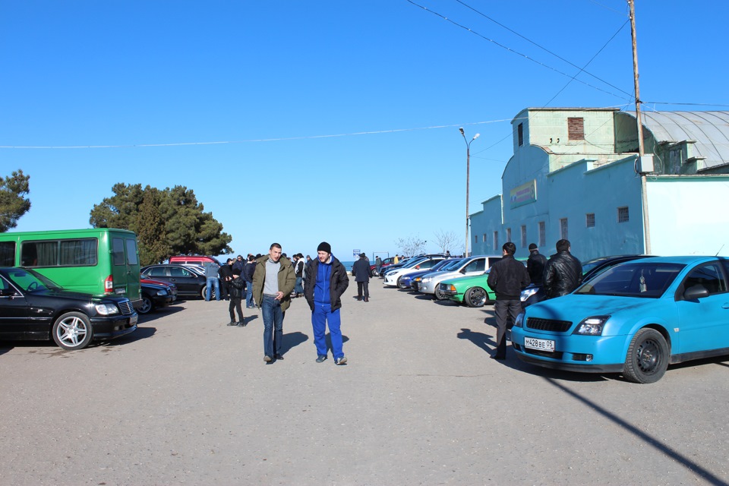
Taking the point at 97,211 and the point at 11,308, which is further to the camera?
the point at 97,211

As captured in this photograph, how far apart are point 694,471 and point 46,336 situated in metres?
10.2

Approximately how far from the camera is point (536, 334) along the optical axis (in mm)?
7645

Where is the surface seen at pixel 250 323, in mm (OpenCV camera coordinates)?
(-2829, 1997, 14906)

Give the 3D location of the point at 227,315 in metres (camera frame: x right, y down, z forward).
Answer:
(-3.86, 2.04, 16.84)

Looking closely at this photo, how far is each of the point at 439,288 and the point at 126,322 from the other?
990cm

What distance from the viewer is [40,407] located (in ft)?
21.2

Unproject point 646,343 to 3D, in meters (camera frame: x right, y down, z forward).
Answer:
(3.38, 1.20, 7.16)

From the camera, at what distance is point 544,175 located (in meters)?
30.8

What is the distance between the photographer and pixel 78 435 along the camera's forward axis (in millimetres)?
5391

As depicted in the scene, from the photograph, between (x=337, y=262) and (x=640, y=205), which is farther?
(x=640, y=205)

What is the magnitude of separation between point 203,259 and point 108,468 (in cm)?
2530

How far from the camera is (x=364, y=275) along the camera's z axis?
20.7 m

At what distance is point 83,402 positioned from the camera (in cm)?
670

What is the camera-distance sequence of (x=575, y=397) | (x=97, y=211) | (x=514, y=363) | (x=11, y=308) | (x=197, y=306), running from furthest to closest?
(x=97, y=211) → (x=197, y=306) → (x=11, y=308) → (x=514, y=363) → (x=575, y=397)

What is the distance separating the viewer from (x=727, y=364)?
8273 mm

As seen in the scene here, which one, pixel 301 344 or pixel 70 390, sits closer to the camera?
pixel 70 390

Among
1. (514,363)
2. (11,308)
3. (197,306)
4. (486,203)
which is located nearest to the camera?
(514,363)

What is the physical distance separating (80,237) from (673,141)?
2630cm

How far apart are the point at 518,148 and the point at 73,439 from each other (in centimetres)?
3281

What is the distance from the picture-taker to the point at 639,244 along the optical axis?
71.5 ft

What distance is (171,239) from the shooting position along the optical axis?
50.1 m

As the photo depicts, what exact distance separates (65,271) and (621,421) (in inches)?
488
